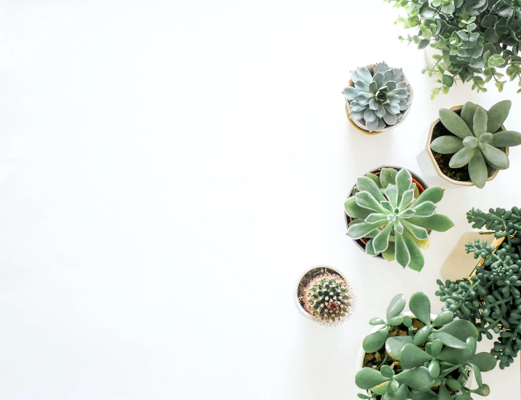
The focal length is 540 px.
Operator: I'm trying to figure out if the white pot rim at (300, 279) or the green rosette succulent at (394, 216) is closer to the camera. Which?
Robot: green rosette succulent
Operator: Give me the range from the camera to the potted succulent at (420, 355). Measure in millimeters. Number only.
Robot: 544
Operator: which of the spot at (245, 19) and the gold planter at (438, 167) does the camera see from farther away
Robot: spot at (245, 19)
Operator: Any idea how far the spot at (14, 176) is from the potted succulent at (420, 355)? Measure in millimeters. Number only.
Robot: 583
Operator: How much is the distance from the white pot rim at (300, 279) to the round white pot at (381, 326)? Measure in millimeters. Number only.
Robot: 112
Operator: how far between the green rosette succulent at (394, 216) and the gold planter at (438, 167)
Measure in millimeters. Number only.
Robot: 111
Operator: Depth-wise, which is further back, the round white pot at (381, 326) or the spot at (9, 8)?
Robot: spot at (9, 8)
